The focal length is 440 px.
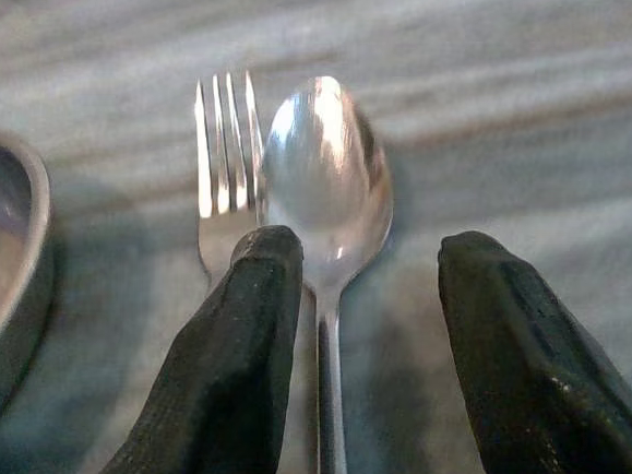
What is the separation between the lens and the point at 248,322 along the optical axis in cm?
6.8

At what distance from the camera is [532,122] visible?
0.464 ft

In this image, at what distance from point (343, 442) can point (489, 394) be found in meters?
0.033

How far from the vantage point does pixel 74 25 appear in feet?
0.939

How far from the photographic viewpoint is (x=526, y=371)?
0.203ft

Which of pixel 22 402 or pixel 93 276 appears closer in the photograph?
pixel 22 402

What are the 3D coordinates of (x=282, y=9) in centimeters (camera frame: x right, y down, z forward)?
(-1.8, -12.3, 23.8)

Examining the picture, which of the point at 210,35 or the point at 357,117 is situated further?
the point at 210,35

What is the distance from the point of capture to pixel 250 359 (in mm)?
62

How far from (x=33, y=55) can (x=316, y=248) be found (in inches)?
9.78

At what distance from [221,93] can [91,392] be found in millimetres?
130

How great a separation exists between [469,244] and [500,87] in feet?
0.279

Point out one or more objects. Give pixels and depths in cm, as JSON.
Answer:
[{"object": "steel spoon", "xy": [323, 191], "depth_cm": 12.6}]

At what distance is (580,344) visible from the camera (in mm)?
63

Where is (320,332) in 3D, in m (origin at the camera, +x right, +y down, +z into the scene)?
(0.001, 0.023, 0.109)

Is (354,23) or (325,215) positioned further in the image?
(354,23)

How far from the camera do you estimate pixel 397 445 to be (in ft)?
0.295

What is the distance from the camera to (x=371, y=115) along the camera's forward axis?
0.161m
